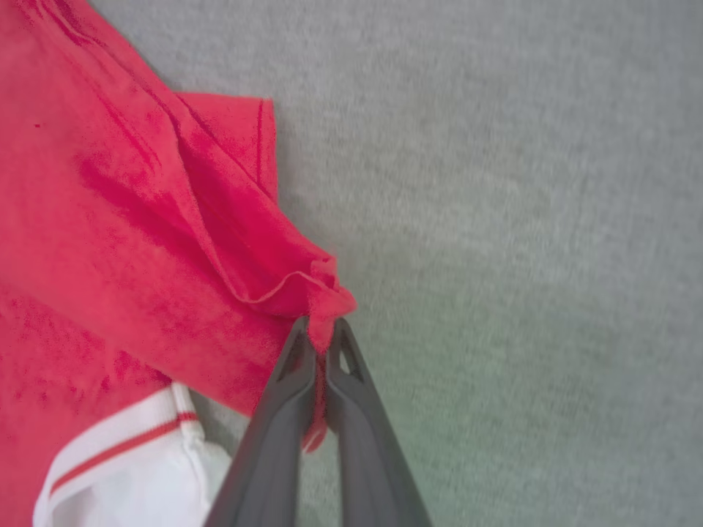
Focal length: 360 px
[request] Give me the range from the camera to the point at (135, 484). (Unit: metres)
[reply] The point at (135, 484) sits about 0.111 m away.
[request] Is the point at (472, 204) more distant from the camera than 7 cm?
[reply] Yes.
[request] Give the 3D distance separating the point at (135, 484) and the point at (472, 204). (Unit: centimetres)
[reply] Estimated: 14.7 cm.
